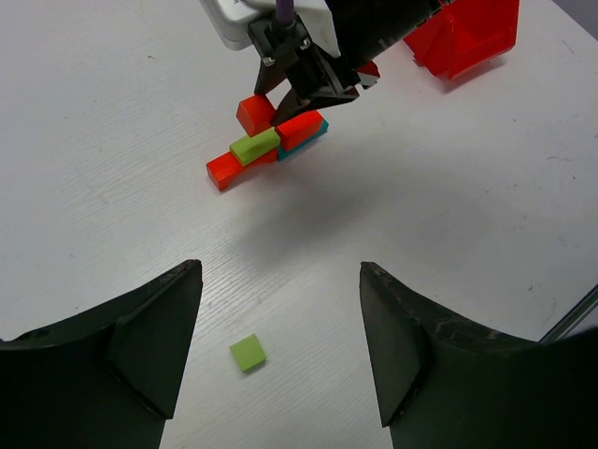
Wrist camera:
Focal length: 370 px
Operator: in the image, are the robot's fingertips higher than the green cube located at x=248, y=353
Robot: yes
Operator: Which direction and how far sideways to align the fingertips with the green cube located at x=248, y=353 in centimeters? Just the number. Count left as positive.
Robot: 3.5
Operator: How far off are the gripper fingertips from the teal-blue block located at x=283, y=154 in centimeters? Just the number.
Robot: 28.5
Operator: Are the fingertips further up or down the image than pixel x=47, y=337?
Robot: up
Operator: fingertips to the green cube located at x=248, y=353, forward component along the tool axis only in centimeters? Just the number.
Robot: 4.2
